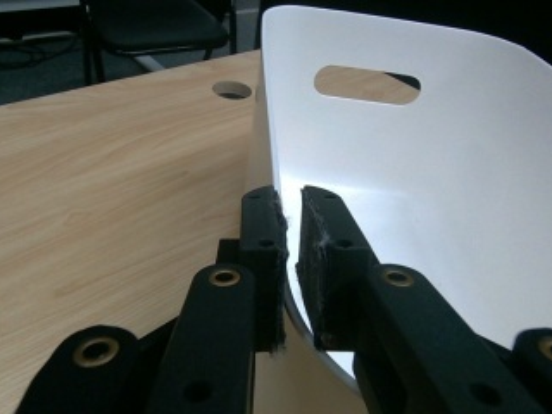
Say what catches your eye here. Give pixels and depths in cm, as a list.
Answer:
- thin white wall (447, 188): 30.5 cm

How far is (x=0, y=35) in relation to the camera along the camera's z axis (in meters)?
1.638

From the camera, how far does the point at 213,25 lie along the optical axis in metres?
1.095

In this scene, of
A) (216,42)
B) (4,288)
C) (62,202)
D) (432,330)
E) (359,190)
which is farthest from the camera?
(216,42)

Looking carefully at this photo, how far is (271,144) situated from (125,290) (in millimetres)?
161

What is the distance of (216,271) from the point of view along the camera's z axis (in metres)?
0.072

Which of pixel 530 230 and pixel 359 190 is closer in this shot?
pixel 530 230

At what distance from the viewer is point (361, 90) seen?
20.73 inches

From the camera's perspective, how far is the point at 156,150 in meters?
0.355

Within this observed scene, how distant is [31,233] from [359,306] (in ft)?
0.882

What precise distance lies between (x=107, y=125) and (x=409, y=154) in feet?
0.954

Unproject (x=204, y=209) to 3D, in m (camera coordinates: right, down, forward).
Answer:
(-0.060, 0.002, 0.308)

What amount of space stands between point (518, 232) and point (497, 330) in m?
0.063

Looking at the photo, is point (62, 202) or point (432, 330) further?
point (62, 202)

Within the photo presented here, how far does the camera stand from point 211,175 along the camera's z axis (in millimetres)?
341

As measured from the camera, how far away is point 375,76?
0.571 metres

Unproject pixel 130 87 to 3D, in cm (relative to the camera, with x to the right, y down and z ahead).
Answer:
(-17.4, -14.3, 43.7)

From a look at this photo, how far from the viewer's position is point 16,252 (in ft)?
0.812
